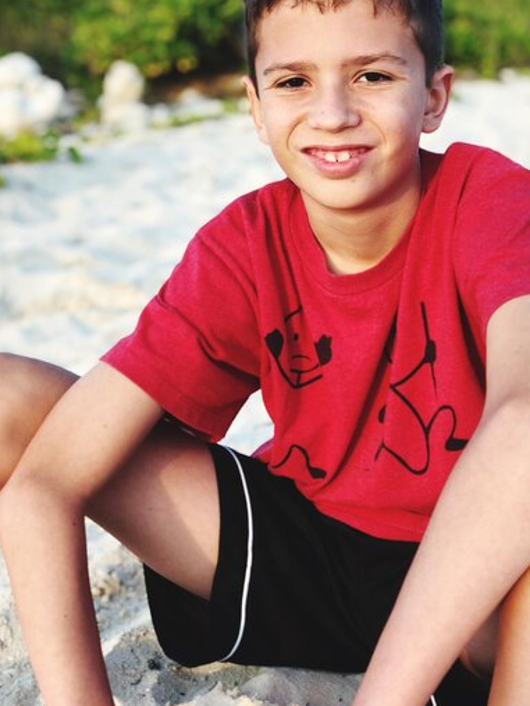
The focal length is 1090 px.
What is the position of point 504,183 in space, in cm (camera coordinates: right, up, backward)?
(36, 25, -163)

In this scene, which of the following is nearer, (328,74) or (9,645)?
(328,74)

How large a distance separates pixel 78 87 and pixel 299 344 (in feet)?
23.6

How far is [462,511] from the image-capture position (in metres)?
1.33

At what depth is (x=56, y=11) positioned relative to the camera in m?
9.79

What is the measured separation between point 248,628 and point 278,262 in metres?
0.59

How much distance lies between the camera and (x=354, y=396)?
168 centimetres

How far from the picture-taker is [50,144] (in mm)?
5994

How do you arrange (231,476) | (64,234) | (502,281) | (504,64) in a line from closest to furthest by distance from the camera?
(502,281) < (231,476) < (64,234) < (504,64)

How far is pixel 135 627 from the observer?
6.65 feet

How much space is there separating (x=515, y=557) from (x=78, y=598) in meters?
0.66

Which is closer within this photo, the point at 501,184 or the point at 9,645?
the point at 501,184

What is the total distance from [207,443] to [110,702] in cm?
45

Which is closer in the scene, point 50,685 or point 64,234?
point 50,685

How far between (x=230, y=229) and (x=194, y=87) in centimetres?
714

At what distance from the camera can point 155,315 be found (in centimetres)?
175

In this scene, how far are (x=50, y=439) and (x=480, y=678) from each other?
0.73 meters

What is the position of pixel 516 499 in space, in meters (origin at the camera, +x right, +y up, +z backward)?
(0.30, -0.18, -1.31)

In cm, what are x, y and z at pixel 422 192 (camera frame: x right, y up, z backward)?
(25, 26, -174)

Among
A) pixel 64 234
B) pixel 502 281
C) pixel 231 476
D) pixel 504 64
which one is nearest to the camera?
pixel 502 281

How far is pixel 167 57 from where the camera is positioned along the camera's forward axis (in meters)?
8.47

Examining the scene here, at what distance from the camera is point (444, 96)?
185 cm

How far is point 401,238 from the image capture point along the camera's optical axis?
172 centimetres
